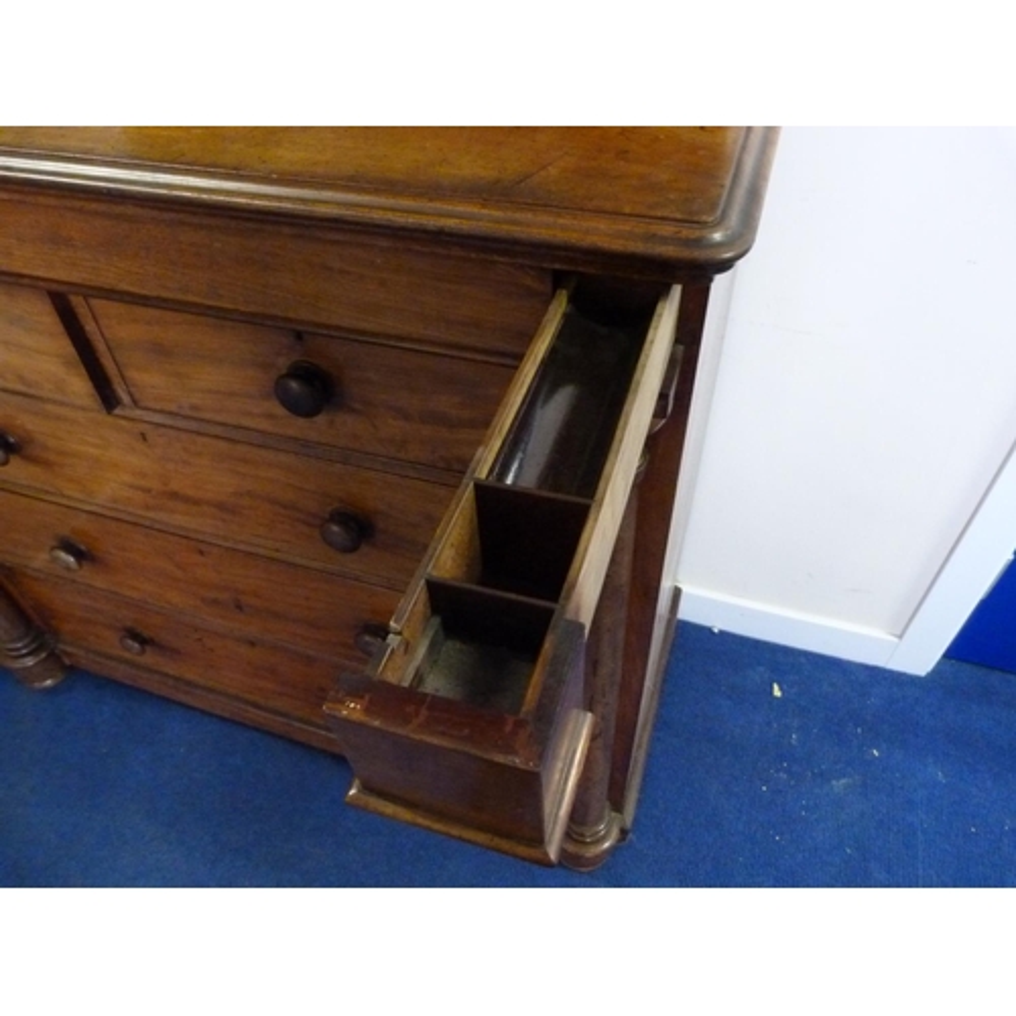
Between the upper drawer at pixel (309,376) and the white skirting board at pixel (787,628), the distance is 41 inches.
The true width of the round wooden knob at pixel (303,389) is 2 inches.
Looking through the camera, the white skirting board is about 70 inches away.
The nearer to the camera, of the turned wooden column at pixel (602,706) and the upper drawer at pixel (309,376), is the upper drawer.
